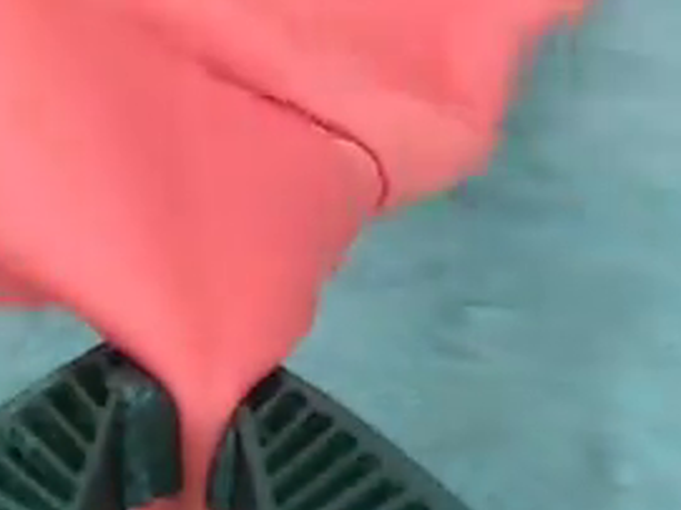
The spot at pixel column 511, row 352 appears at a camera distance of 14 inches.
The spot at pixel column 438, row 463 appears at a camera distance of 14 inches.
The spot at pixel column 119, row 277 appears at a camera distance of 5 inches.
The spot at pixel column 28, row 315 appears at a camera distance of 12 inches.
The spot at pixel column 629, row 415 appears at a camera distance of 15 inches.
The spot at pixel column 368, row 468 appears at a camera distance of 4 inches.
